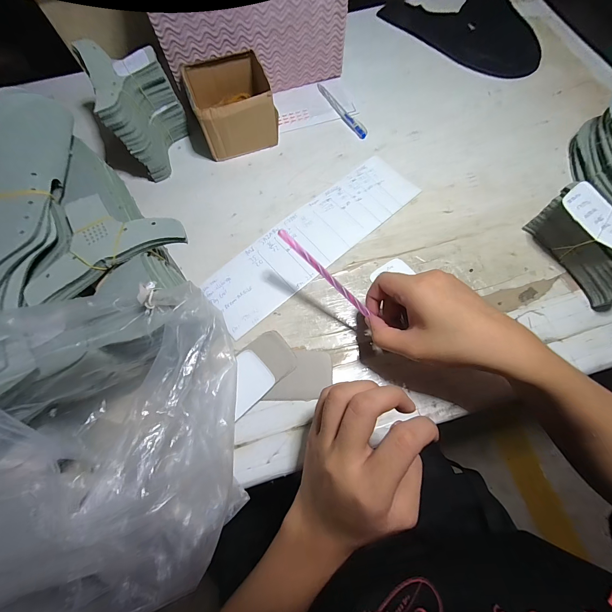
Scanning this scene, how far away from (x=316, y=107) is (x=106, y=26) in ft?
1.227

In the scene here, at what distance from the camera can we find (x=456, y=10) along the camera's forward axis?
0.557 metres

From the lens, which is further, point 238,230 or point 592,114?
point 592,114

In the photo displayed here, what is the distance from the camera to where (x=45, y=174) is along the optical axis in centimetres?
27.0

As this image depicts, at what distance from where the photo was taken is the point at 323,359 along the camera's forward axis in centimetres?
32.8

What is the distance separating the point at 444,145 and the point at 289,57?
0.890 ft

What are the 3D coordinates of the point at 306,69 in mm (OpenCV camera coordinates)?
(0, -379, 469)

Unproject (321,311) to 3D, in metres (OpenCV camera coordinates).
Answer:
(0.018, 0.007, 0.357)

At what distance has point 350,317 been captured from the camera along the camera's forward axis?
1.145ft

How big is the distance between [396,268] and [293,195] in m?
0.175

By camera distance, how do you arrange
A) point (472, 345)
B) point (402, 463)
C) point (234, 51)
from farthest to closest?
point (234, 51)
point (472, 345)
point (402, 463)

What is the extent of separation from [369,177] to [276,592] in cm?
45.9

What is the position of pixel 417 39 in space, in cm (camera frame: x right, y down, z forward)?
(19.9, -47.4, 52.2)

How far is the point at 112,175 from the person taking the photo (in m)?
0.314

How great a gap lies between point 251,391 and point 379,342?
150 mm

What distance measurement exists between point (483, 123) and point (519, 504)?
1148mm

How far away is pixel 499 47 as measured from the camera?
50.7 centimetres

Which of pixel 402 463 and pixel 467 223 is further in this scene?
pixel 467 223

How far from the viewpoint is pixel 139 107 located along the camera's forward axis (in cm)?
38.0

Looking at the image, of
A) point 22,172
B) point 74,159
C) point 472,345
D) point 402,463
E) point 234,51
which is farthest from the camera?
point 234,51

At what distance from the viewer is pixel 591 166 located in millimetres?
391

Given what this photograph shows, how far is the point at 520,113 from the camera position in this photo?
462 mm

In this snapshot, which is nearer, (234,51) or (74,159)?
(74,159)
